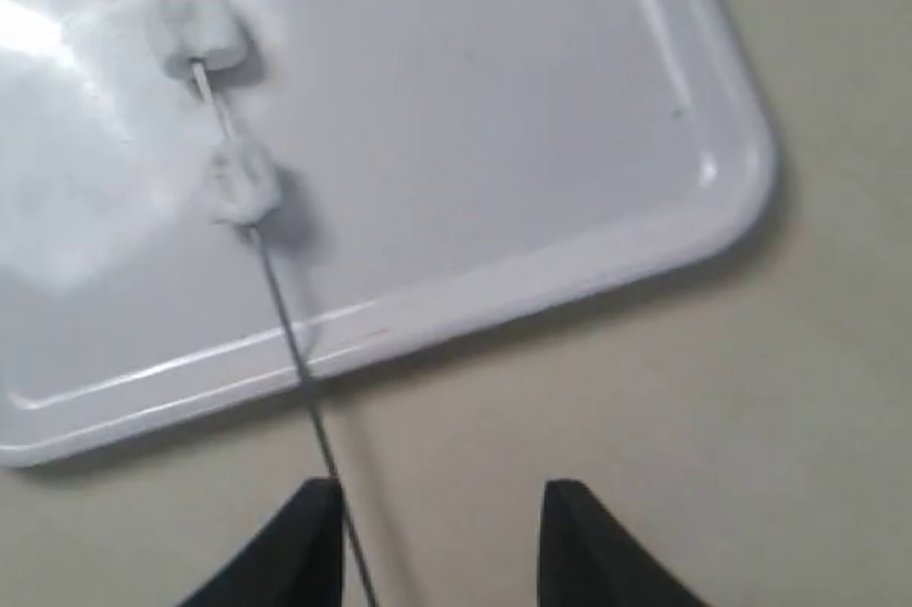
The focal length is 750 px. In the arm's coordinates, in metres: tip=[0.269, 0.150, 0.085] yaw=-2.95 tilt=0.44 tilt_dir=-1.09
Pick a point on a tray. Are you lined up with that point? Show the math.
Tray: at (496, 160)
Spot straight below the gripper: (483, 469)
Offset right in the image ≈ 0.002 m
Offset up in the image ≈ 0.091 m
Image right, in the arm's axes = (cos(yaw), sin(yaw)) = (cos(-2.95), sin(-2.95)) = (-0.982, -0.190)
Image up, in the arm's axes = (-sin(yaw), cos(yaw)) = (0.190, -0.982)
Move = offset right · image right + offset up · image up = 0.002 · (-0.982, -0.190) + 0.091 · (0.190, -0.982) = (0.015, -0.090) m
New position = tip + move = (0.269, 0.150) + (0.015, -0.090) = (0.284, 0.060) m
Distance to move = √(0.015² + (-0.090)²) = 0.091 m
Lined up (within 0.02 m)? 0.091 ≥ 0.02, so no
